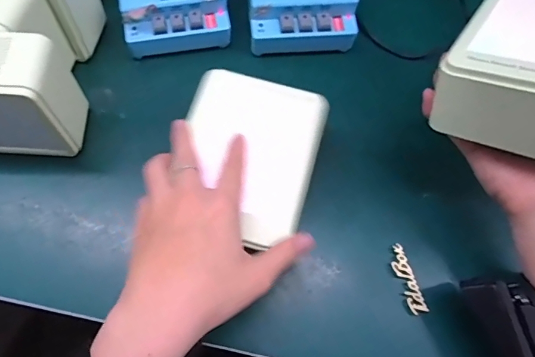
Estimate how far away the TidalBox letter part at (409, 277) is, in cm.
33.5
